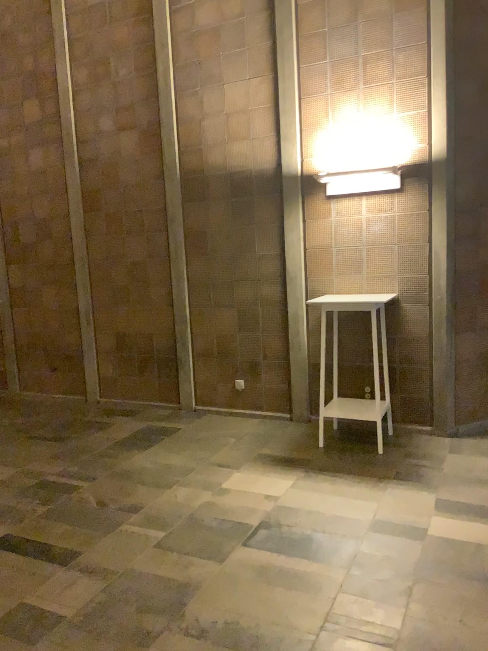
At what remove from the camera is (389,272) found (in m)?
4.49

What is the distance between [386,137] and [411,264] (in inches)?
41.1

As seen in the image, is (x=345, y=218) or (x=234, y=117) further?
(x=234, y=117)

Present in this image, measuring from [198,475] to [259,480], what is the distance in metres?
0.45

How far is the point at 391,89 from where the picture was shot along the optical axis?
428cm

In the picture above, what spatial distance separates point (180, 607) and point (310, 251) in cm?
310

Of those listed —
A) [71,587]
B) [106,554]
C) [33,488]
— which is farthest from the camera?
[33,488]

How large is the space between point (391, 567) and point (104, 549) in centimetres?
150

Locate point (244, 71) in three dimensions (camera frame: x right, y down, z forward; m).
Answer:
(0.01, -2.19, 4.79)

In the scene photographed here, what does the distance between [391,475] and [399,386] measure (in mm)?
1051

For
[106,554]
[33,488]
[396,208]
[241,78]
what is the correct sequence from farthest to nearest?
[241,78]
[396,208]
[33,488]
[106,554]

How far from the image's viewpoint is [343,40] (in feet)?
14.4

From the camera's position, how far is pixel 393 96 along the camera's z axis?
14.0ft

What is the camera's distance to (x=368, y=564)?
2670 mm

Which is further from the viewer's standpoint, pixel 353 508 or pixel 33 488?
pixel 33 488

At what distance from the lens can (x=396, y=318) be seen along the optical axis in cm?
450

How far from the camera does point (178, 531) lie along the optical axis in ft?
10.1

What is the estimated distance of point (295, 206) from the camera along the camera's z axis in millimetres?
4719

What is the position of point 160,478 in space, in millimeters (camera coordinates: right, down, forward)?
(-587, 1132, 3824)

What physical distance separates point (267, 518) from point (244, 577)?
58 cm

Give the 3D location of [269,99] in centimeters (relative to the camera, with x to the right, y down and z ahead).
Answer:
(23, -192, 472)

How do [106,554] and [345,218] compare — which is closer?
[106,554]

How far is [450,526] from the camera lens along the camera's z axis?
300cm
